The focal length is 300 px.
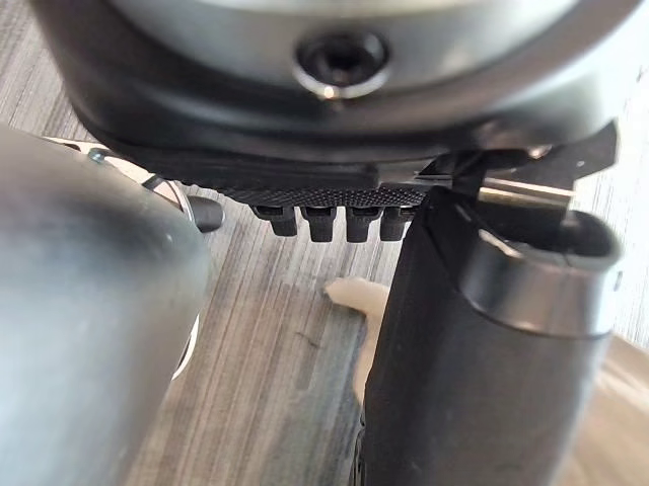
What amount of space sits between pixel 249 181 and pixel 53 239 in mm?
101

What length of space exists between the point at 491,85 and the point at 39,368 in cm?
14.7

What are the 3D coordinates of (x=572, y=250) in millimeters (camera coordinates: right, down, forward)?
(36, -1, 46)

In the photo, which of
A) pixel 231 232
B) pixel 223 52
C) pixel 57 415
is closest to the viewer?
pixel 223 52

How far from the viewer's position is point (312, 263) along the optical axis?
1.986 ft

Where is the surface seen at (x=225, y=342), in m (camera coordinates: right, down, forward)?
(-0.218, 0.162, 0.586)

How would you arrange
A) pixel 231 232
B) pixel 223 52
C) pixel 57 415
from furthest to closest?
pixel 231 232
pixel 57 415
pixel 223 52

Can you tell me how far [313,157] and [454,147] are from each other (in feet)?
0.08

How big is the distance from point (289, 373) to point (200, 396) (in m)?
0.17

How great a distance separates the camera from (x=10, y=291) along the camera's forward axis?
96mm

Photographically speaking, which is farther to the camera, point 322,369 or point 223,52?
point 322,369

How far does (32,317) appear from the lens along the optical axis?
100 millimetres

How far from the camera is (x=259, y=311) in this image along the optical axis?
1.954 ft

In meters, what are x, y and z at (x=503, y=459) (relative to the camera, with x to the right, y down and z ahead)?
(0.027, 0.033, 0.050)

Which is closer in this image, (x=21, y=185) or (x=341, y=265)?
(x=21, y=185)

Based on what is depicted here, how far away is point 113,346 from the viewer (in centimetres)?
13.1

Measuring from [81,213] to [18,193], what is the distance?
2.3 cm

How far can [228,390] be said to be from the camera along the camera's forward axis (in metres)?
0.59

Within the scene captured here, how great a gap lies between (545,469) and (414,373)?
0.078 feet

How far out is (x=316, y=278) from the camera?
60.6cm

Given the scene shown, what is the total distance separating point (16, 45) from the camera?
1.615 feet

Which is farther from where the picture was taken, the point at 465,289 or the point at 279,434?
the point at 279,434

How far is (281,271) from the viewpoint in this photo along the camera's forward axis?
598mm
